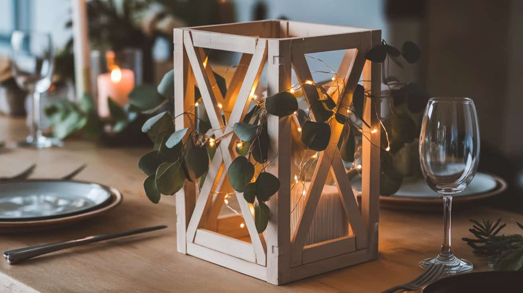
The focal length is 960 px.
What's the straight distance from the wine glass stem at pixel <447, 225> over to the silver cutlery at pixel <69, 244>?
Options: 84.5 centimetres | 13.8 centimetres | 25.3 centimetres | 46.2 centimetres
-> 46.2 centimetres
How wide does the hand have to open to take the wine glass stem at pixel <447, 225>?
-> 0.7 centimetres
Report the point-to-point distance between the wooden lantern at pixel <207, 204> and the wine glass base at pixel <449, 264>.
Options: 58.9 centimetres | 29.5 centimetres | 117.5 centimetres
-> 29.5 centimetres
